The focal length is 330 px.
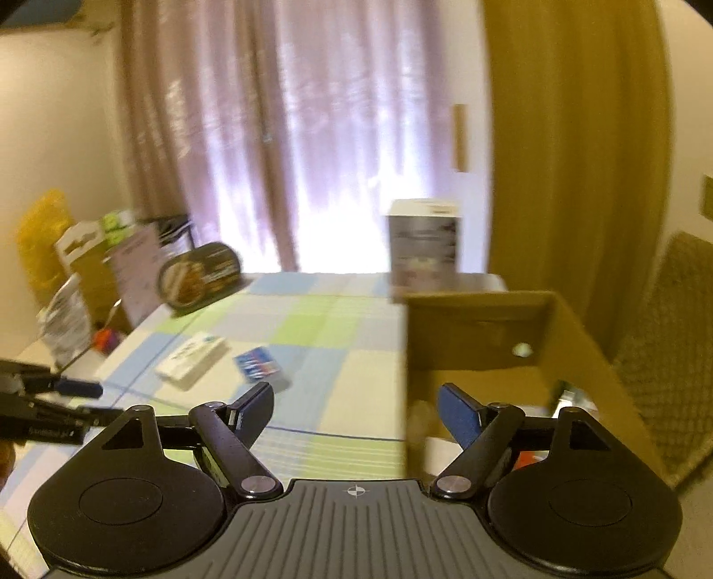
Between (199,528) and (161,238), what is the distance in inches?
67.20

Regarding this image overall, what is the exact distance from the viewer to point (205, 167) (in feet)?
4.992

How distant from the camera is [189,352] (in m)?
0.530

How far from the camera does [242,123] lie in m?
1.366

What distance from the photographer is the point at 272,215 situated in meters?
1.585

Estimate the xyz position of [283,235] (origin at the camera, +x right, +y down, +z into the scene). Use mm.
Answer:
(-357, -360, 1616)

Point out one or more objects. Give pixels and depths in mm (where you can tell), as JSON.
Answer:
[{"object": "white flat box", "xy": [192, 361], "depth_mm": 508}, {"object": "quilted chair", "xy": [669, 356]}, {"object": "cardboard box", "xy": [481, 330], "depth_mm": 433}]

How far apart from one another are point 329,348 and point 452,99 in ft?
3.432

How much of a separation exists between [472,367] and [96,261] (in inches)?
53.98

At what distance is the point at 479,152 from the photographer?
0.709 metres

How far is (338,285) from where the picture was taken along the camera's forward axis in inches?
29.40

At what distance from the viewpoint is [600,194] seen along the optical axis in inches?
22.79

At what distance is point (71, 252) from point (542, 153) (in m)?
1.830

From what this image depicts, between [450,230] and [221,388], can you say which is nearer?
[221,388]

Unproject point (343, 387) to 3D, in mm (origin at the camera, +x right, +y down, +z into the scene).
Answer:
(-16, 115, 476)

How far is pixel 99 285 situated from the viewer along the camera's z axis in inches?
42.34

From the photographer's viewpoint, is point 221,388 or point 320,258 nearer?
point 221,388

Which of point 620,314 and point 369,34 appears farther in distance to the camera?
point 369,34
